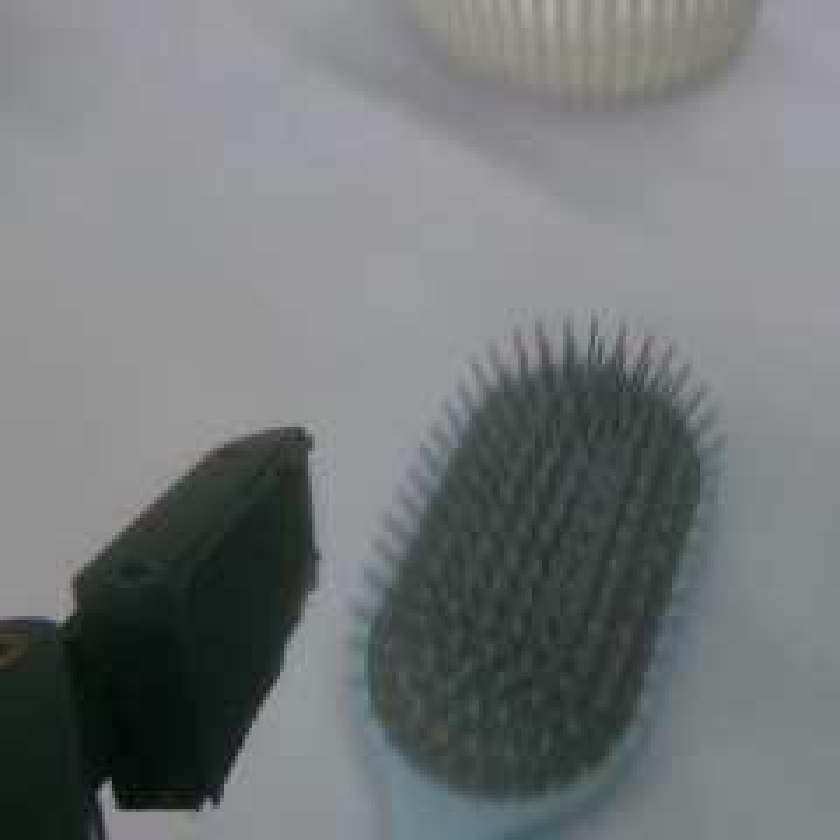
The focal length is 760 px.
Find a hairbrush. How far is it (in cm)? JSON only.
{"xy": [519, 621], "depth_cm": 18.9}
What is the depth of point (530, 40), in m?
0.265
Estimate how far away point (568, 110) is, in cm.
28.3
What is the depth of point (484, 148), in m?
0.275
